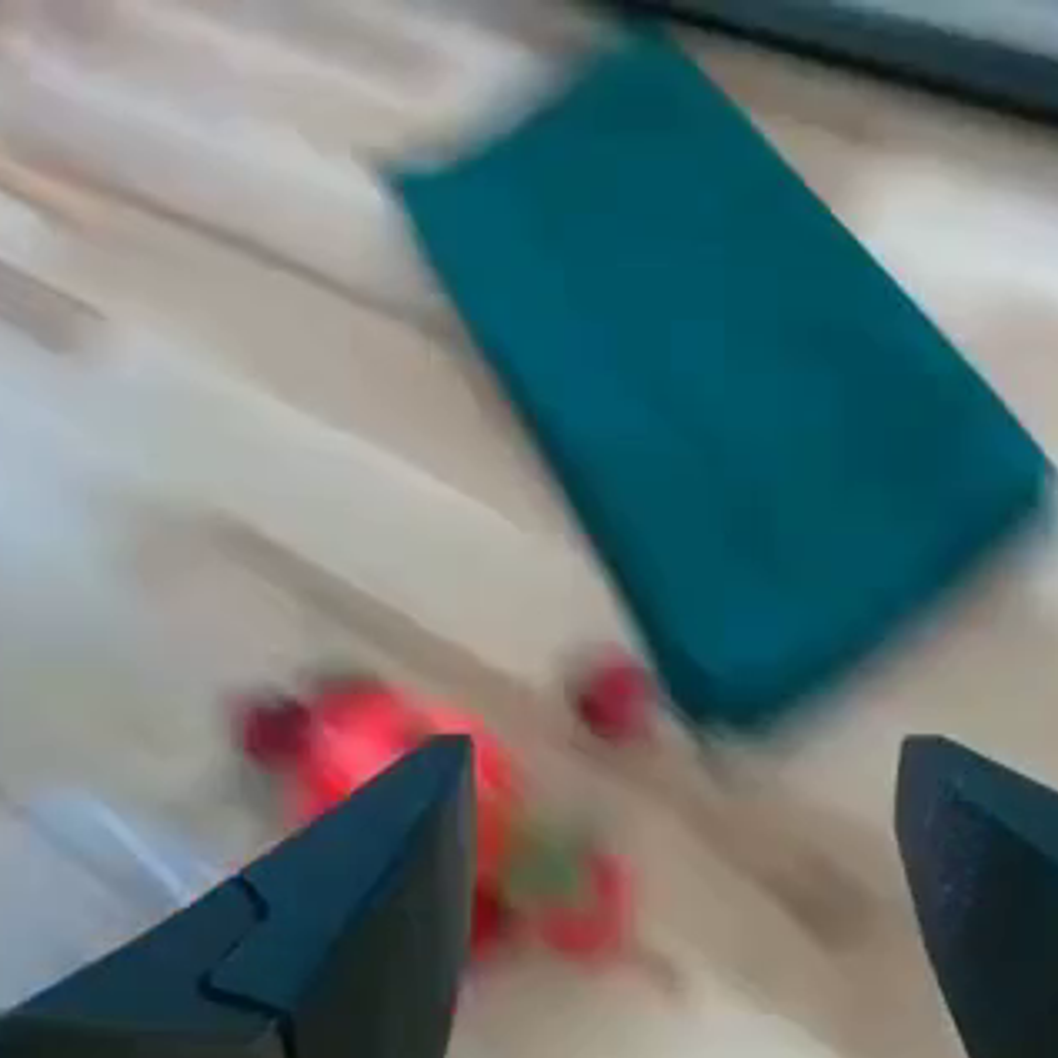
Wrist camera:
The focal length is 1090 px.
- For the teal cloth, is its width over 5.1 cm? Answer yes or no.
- Yes.
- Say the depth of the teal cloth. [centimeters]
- Approximately 31.6 cm.
